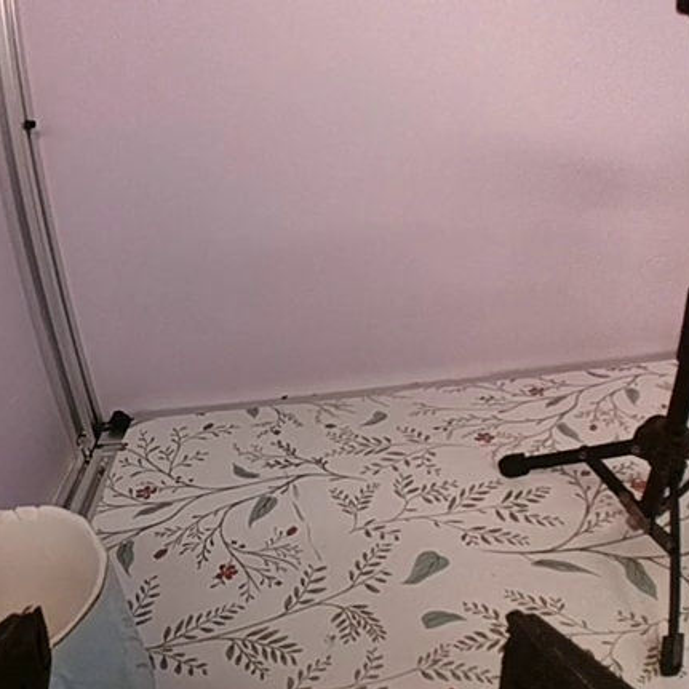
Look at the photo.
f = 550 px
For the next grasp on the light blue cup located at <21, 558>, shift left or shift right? Left.
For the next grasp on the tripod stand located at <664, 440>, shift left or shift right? Right.
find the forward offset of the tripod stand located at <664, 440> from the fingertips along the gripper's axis 14.9 cm.
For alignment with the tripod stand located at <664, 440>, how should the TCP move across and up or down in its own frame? Right: 22.0 cm, down: 5.3 cm.
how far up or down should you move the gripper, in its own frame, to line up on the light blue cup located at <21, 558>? Down: 6.3 cm.
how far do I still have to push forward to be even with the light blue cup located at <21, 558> 8.2 cm.
